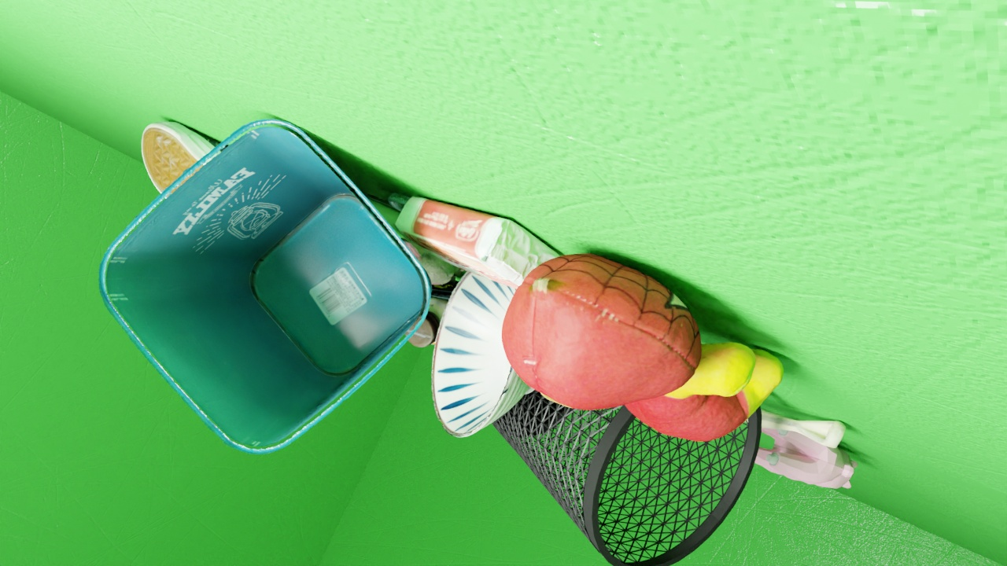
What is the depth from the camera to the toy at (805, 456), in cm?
91.2
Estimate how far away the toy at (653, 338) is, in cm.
49.1
